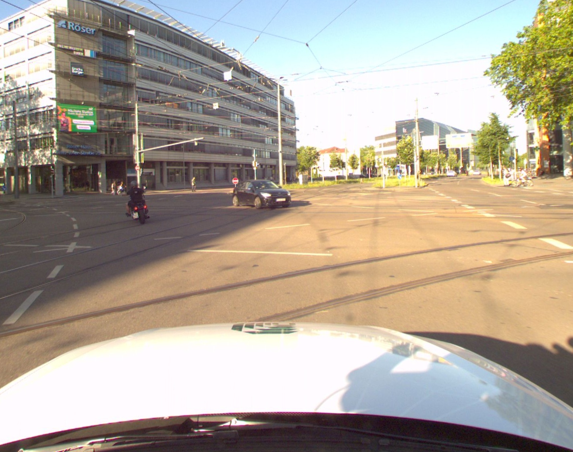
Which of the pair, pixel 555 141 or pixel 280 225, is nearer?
pixel 280 225

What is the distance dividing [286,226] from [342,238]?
9.63 ft

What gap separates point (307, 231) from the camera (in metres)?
10.7

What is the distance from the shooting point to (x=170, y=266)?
684 centimetres

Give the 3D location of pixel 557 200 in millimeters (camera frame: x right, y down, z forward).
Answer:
(12483, -1285, 19172)

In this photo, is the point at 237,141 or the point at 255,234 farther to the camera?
the point at 237,141

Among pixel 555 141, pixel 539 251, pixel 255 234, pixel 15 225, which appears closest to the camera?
pixel 539 251

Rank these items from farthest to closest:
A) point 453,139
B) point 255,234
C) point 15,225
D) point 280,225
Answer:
point 453,139
point 15,225
point 280,225
point 255,234

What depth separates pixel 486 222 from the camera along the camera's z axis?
38.4 feet

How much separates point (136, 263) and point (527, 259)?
22.1 ft

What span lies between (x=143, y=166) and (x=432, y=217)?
49255 millimetres

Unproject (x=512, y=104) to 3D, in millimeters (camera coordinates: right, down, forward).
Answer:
(21729, -11751, 38396)

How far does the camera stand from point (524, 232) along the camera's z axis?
9.79m

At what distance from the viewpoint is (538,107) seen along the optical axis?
3441cm

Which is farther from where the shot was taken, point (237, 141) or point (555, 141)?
point (237, 141)

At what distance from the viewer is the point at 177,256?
7766mm

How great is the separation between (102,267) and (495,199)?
19.2 meters

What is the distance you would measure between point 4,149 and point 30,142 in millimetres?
6420

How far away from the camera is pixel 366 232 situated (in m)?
10.5

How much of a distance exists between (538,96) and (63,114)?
4901 centimetres

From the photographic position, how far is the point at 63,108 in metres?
43.1

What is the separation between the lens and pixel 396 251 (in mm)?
7807

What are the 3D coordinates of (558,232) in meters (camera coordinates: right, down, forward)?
(6.27, 0.09, 9.70)
